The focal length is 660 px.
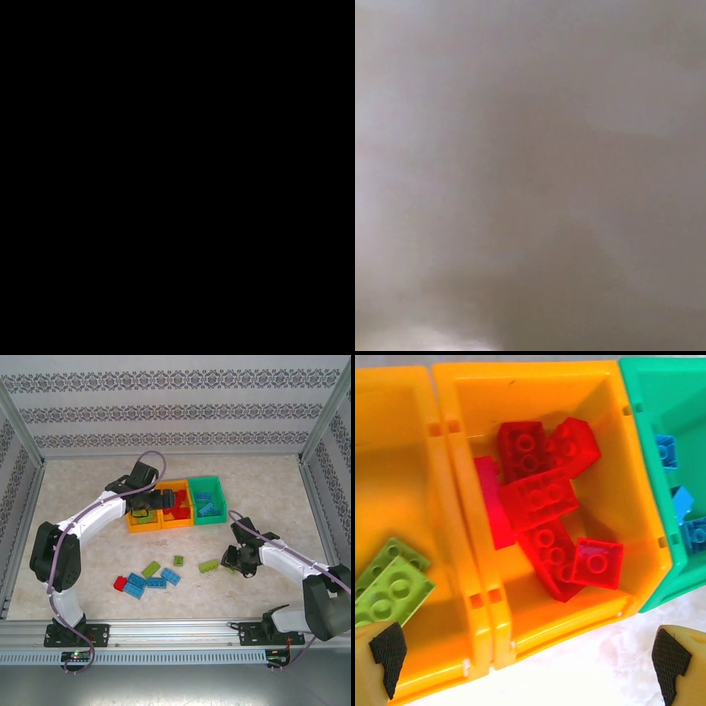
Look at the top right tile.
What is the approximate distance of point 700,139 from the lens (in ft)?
0.29

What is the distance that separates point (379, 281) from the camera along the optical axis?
4.27 inches

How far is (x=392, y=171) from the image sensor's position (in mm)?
102

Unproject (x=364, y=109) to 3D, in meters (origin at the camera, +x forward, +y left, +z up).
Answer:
(0.100, 0.025, 0.010)

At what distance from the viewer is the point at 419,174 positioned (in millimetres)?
101

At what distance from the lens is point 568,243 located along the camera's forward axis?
98 mm

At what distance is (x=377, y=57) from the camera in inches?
3.83

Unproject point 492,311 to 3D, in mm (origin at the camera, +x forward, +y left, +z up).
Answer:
(105, 6, -22)

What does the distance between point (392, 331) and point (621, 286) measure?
0.133ft

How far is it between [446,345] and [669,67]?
58 millimetres

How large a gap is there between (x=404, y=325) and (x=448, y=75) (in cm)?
4.3

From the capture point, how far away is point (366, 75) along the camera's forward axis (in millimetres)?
99

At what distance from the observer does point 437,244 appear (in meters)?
0.10

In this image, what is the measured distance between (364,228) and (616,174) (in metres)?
0.04

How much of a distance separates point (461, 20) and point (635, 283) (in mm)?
45

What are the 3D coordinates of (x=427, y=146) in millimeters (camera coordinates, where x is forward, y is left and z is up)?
(100, 15, 4)

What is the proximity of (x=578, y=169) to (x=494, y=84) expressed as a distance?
17 mm

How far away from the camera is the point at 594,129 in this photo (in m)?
0.09
